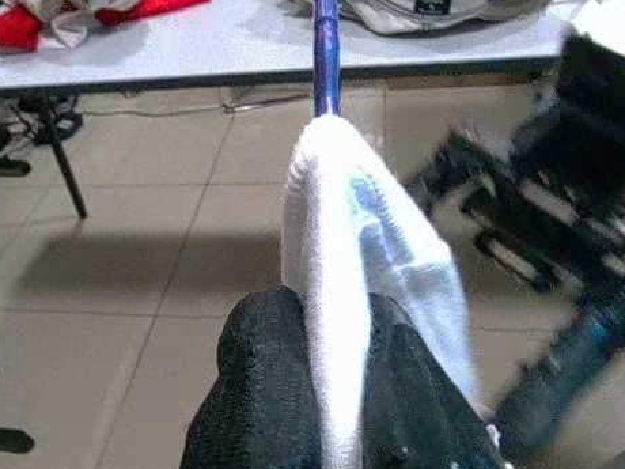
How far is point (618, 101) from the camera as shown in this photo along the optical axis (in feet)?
0.54

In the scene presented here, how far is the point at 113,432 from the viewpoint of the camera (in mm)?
1049

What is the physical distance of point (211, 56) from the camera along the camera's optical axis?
2.253 ft

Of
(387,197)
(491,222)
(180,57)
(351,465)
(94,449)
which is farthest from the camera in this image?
(94,449)

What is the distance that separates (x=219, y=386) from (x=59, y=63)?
0.77 m

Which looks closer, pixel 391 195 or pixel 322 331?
pixel 322 331

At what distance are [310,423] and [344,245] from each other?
0.084ft

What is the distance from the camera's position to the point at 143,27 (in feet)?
2.58

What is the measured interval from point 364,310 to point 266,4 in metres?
0.80

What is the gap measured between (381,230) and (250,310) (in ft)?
0.11

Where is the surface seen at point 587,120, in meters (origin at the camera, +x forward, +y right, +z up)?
(0.178, 0.084, 0.034)

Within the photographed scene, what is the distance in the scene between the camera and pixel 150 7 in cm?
82.2

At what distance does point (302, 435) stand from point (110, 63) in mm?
733

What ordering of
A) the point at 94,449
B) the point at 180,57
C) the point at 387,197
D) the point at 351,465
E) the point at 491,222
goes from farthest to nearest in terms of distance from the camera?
the point at 94,449 → the point at 180,57 → the point at 491,222 → the point at 387,197 → the point at 351,465

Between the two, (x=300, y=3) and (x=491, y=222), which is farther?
(x=300, y=3)

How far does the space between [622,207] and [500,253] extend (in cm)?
4.3

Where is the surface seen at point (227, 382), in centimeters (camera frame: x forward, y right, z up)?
(6.6, -1.0, -1.8)

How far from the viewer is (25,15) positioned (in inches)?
29.04

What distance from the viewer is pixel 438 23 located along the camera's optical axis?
67.5 centimetres

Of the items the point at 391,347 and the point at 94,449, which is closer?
the point at 391,347

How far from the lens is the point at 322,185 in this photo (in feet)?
0.27

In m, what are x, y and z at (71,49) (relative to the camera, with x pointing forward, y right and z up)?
(0.751, -0.331, 0.253)

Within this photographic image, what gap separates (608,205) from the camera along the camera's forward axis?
18.5cm
